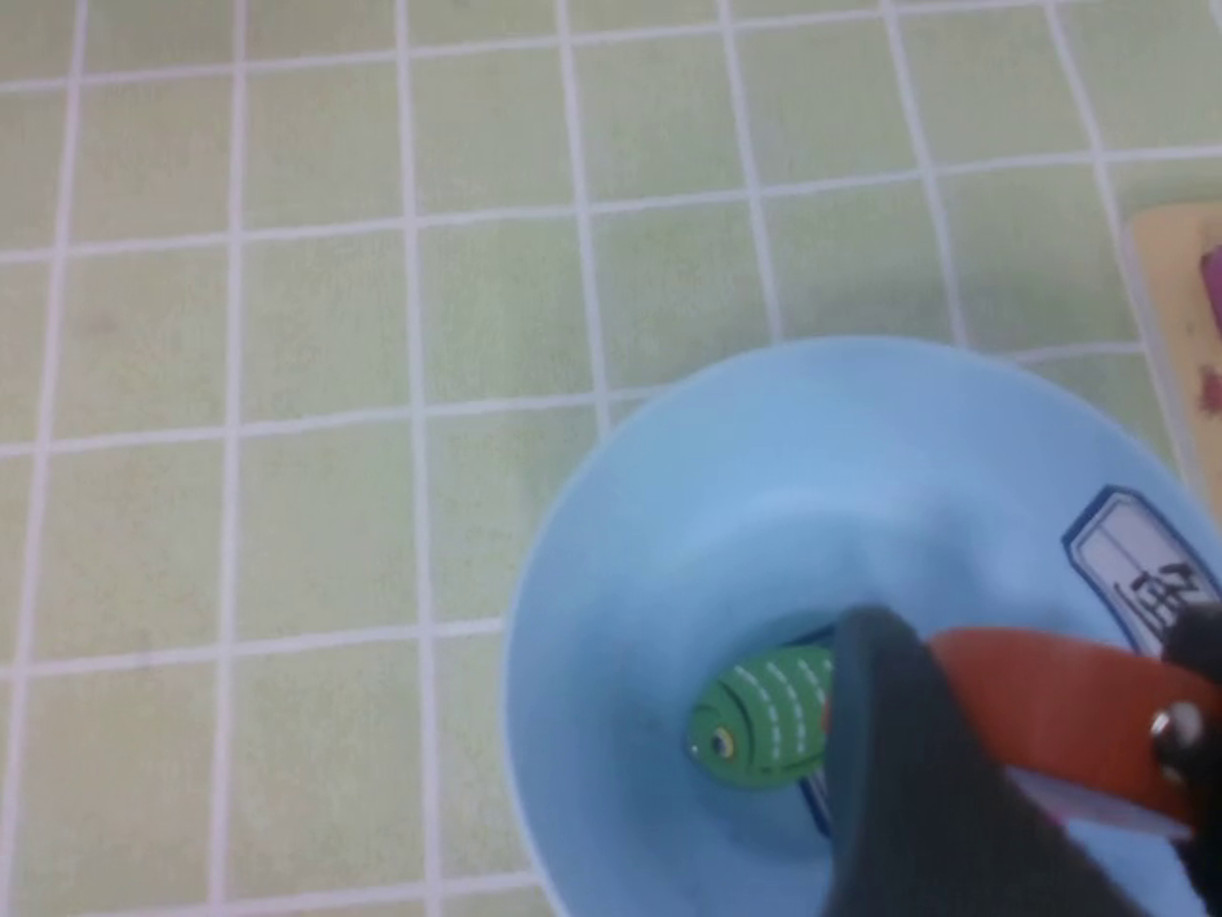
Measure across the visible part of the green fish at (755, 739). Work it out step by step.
True span ~ 2.4 cm
Edge pixels: (751, 788), (764, 653)
Span in pixels = sqrt((764 - 751)**2 + (788 - 653)**2) = 136 px
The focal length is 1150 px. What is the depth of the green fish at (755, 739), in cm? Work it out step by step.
Depth = focal length * true span / span in pixels = 1150 * 2.4 / 136 = 20.3 cm
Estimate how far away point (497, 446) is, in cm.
24.6
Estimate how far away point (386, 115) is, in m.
0.280
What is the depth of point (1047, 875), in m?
0.069
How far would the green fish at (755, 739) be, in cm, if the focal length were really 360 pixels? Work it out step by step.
Depth = focal length * true span / span in pixels = 360 * 2.4 / 136 = 6.4 cm
